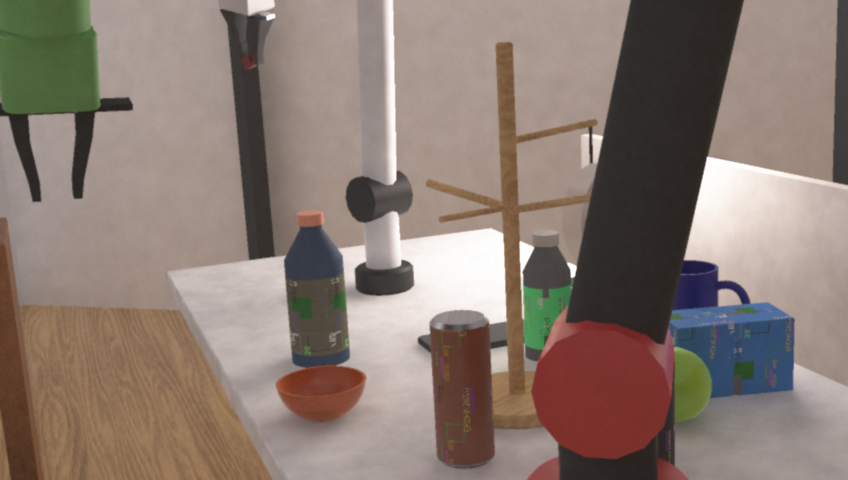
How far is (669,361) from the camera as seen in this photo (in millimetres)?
806

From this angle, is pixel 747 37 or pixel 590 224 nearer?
pixel 590 224

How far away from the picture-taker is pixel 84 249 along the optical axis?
15.076ft

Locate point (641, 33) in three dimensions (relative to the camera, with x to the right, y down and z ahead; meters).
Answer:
(0.148, -0.140, 0.736)

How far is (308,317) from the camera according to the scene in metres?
1.24

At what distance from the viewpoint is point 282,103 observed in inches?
164.67

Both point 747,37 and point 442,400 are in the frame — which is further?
point 747,37

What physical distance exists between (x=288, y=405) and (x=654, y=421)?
43.0 centimetres

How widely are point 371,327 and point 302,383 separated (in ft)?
0.88

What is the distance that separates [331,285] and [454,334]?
0.33 metres

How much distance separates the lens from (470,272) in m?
1.64

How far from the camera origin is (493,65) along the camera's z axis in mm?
3912

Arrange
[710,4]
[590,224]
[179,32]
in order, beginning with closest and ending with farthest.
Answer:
[710,4], [590,224], [179,32]

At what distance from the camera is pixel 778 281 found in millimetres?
1496

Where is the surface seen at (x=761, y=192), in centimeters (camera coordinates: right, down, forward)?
(46.9, -6.6, 150.7)

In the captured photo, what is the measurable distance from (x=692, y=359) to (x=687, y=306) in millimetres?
176

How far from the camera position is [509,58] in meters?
1.02
